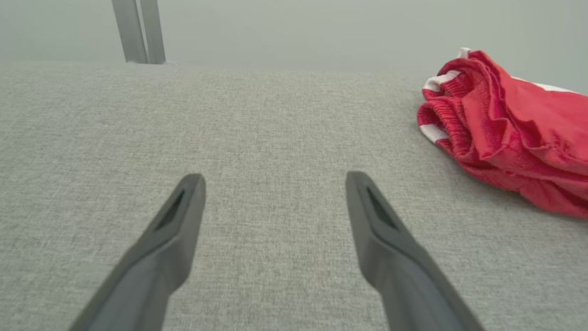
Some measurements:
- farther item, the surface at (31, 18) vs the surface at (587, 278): surface at (31, 18)
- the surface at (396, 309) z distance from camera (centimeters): 7.5
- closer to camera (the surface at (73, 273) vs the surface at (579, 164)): surface at (73, 273)
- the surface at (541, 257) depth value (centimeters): 18.8
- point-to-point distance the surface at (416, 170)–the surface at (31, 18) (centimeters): 69.7
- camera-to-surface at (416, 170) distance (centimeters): 23.1
